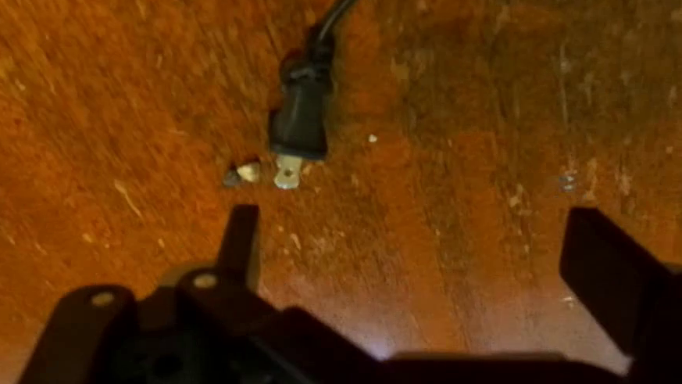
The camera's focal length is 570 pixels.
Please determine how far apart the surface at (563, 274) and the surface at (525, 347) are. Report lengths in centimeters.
16.6

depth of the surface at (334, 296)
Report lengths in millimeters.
273

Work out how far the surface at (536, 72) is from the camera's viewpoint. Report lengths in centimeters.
20.1

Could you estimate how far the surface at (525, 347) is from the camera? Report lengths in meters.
0.318

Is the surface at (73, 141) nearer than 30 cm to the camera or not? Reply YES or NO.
YES

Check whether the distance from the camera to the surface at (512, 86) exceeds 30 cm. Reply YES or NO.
NO

